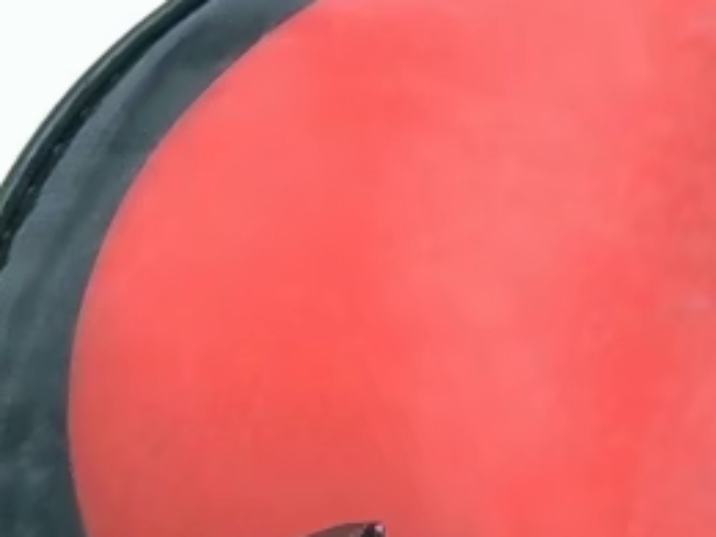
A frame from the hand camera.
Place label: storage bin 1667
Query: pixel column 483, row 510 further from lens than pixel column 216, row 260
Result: nope
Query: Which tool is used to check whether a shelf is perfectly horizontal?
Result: A spirit level
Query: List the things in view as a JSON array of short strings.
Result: ["large red rounded surface", "dark grey rim", "white background", "small dark tip at the bottom edge"]
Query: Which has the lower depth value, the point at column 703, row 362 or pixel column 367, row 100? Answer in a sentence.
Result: Of the point at column 703, row 362 and pixel column 367, row 100, the lower depth value goes to the point at column 703, row 362.
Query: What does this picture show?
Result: It shows a close-up of a large, smooth red surface with a curved dark border, against a white background at the top left.
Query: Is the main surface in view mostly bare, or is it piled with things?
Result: It is mostly bare.
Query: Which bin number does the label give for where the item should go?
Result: The label gives bin number 1667.
